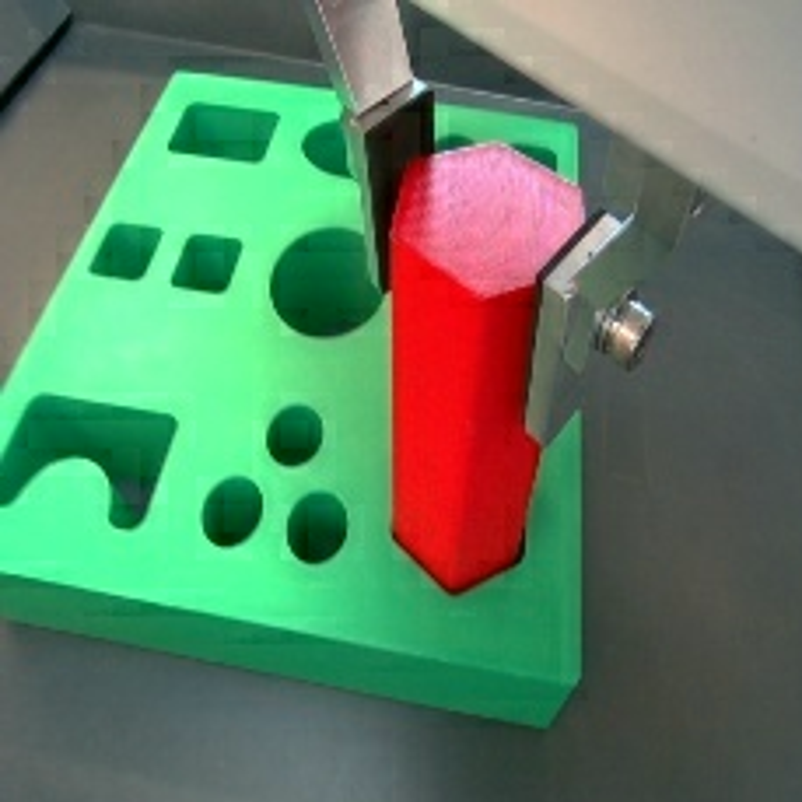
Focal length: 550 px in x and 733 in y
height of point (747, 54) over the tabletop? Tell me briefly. Its height is 19.1cm.
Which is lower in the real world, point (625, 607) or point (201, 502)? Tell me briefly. It's point (625, 607).
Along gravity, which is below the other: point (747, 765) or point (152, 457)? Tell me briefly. It's point (747, 765).
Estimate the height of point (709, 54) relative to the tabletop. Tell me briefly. It's 18.9cm up.
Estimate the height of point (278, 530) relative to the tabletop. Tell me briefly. It's 4.9cm up.
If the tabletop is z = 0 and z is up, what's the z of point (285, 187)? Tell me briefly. Its height is 5.0cm.
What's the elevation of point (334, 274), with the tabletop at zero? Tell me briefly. It's 3.0cm up.
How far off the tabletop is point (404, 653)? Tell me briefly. Its height is 4.9cm.
